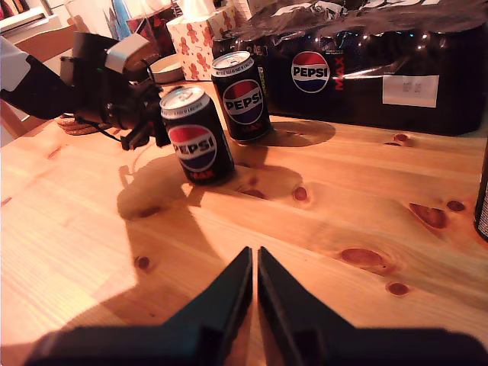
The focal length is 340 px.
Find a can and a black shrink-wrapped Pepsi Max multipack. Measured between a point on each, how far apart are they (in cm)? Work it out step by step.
Can: at (188, 112), depth ≈ 37.1 cm
Black shrink-wrapped Pepsi Max multipack: at (386, 64), depth ≈ 40.2 cm
Gap across the image ≈ 23.3 cm
Depth gap = 40.2 − 37.1 = 3.1 cm
Distance = √(gap across the image² + depth gap²) = √(23.3² + 3.1²) = 23.5 cm
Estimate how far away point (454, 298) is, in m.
0.256
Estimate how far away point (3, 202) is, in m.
0.556
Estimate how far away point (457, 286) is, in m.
0.263
